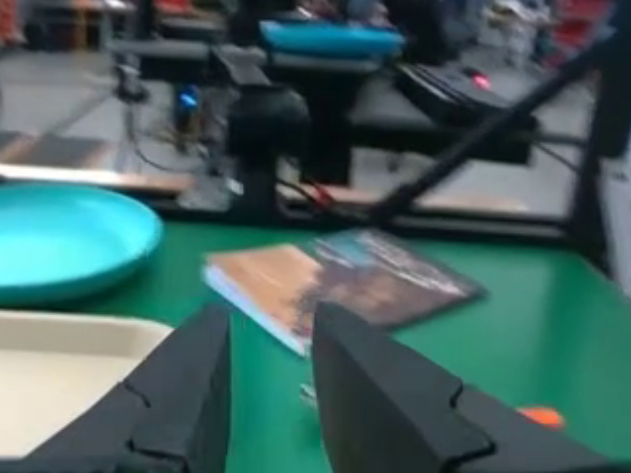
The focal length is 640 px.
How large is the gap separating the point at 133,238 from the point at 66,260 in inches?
2.93

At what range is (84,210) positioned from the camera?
727mm

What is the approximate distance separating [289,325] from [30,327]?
0.218 m

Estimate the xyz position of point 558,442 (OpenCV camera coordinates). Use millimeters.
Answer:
(23, 20, 67)

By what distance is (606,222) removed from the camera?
80.0 centimetres

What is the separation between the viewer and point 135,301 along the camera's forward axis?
1.915 feet

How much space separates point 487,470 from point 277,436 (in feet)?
1.380

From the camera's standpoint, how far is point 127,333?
1.592ft

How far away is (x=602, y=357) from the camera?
62.5cm

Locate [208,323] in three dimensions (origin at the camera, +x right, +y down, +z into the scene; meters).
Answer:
(-0.016, 0.013, 0.093)

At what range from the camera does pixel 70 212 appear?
725 millimetres

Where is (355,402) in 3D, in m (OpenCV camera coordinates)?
(0.005, 0.021, 0.083)

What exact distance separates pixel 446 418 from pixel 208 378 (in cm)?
2.7

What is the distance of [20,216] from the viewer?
0.707 meters

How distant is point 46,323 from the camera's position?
0.477m

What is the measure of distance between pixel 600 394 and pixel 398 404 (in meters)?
0.557

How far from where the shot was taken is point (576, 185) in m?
0.813

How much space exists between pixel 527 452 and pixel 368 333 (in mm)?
34
